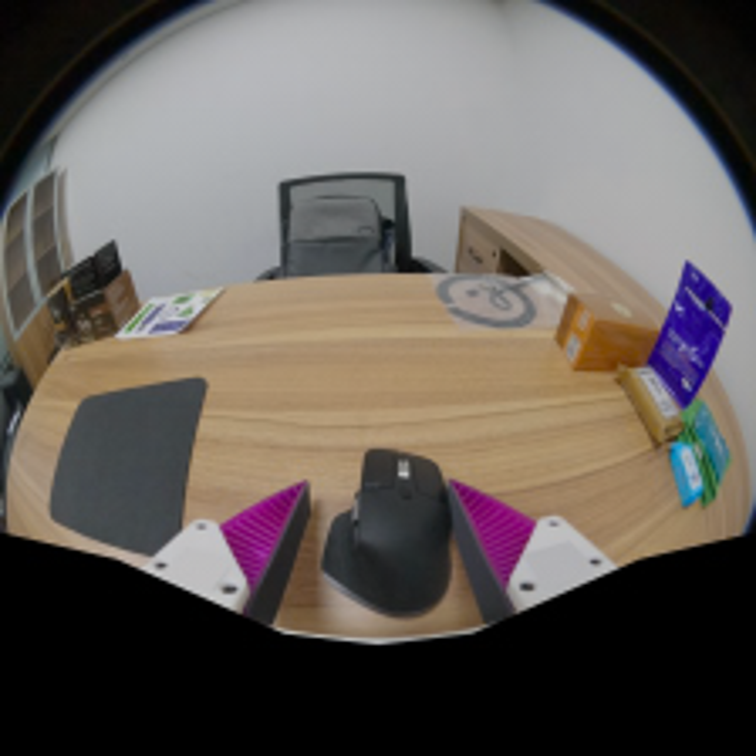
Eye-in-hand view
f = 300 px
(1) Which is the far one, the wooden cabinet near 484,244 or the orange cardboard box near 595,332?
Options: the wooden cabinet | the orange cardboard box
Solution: the wooden cabinet
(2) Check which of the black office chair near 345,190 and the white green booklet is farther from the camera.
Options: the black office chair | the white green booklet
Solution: the black office chair
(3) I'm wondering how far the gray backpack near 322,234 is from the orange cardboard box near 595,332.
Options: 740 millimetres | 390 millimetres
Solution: 740 millimetres
